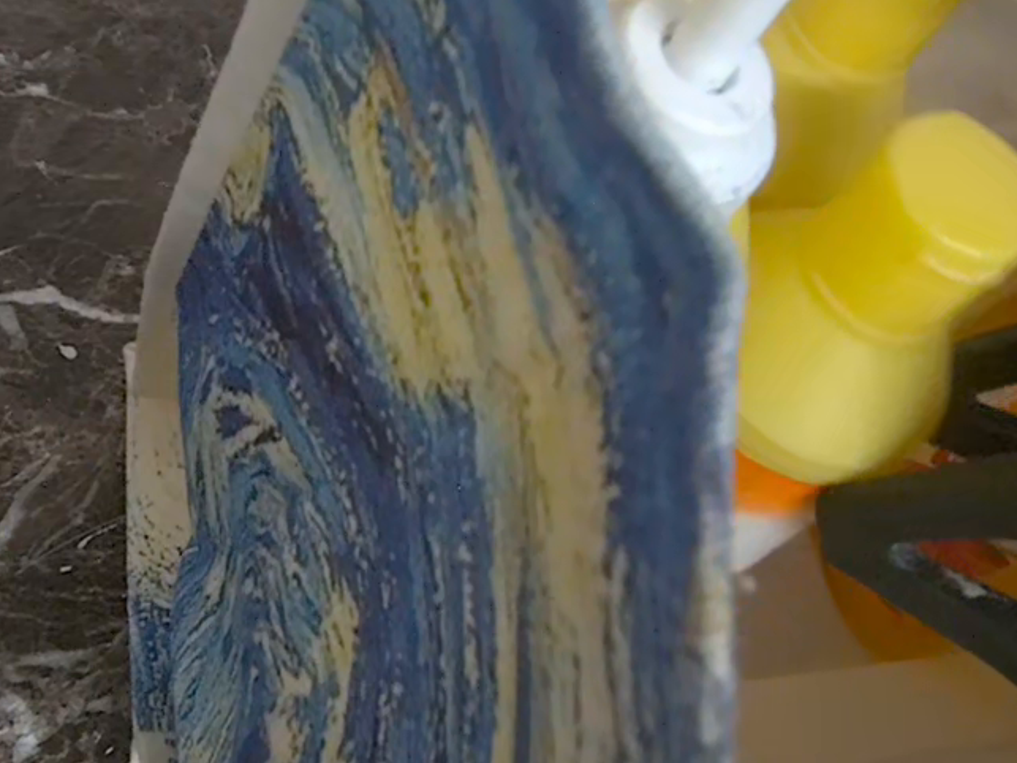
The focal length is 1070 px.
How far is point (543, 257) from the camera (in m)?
0.10
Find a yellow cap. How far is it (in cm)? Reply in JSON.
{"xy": [940, 217], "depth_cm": 17.0}
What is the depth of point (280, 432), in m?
0.17
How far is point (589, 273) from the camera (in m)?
0.09
